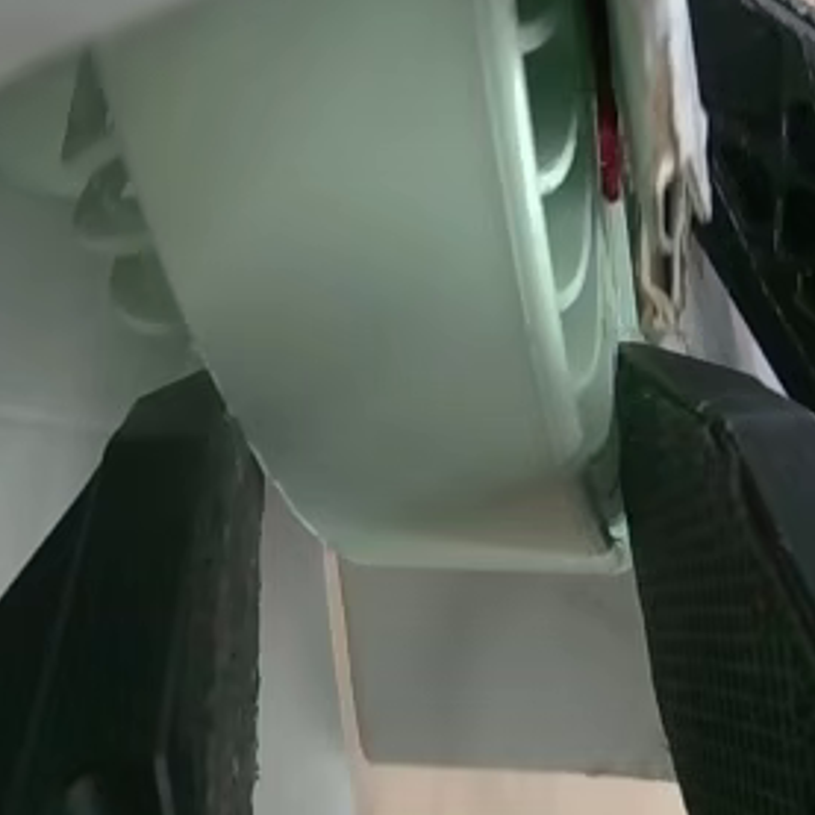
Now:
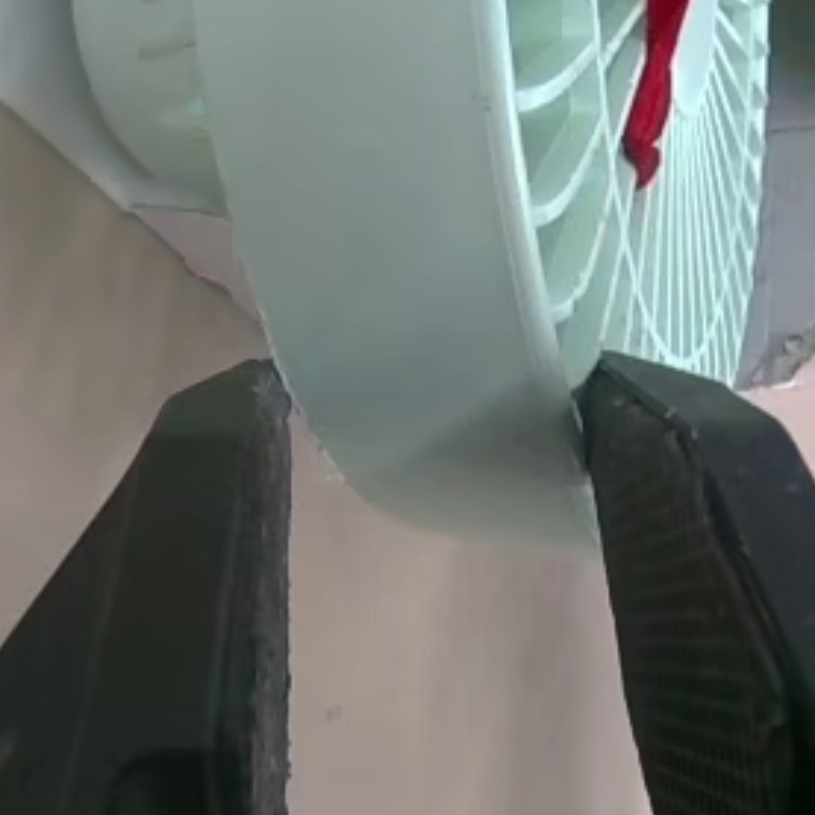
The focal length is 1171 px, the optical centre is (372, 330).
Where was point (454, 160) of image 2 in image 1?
moved
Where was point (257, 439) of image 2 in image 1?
on the gripper
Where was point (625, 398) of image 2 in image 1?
on the gripper
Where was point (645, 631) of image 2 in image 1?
on the gripper
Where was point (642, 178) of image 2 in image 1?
moved
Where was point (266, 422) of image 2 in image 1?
on the gripper
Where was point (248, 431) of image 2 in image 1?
on the gripper
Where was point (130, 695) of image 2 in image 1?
on the gripper
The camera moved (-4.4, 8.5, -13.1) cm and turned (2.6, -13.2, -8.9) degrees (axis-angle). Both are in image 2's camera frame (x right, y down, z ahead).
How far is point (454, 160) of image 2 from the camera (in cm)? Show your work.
Match in image 1: it moved, so can't triangulate
Depth by eye ≈ 7.5 cm
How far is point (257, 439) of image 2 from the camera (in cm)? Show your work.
Match in image 1: it moves with the camera, so can't triangulate
Depth by eye ≈ 7.3 cm
